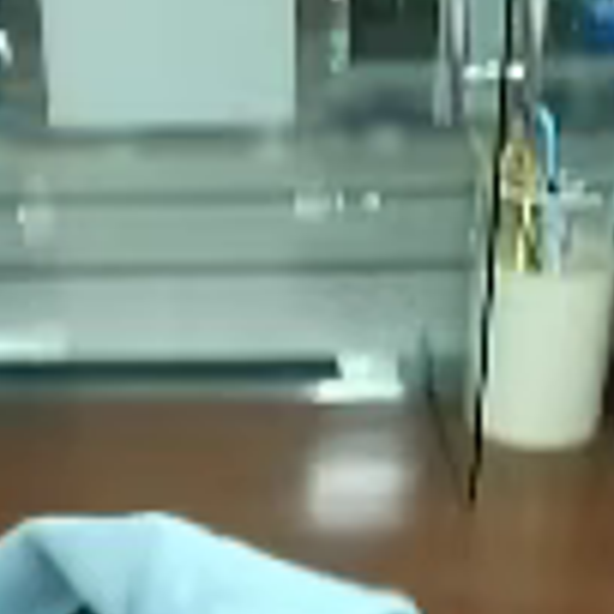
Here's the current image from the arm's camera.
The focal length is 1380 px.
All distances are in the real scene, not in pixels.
How far does the spot at pixel x=219, y=105 sit from the spot at pixel x=310, y=322?
0.39 meters

How much distance lies between the spot at pixel x=171, y=249 and the spot at pixel x=51, y=346, point to point?
0.27 meters

How far is the spot at pixel x=267, y=81 from where the picture was taken?
2.24 meters

Is the spot at pixel x=574, y=340 further back in the scene than the spot at pixel x=310, y=322?
No

How much distance separates the camera from the spot at pixel x=237, y=273?
2.32 meters

From the spot at pixel x=237, y=273, how far is the spot at pixel x=267, y=81?
0.32 meters

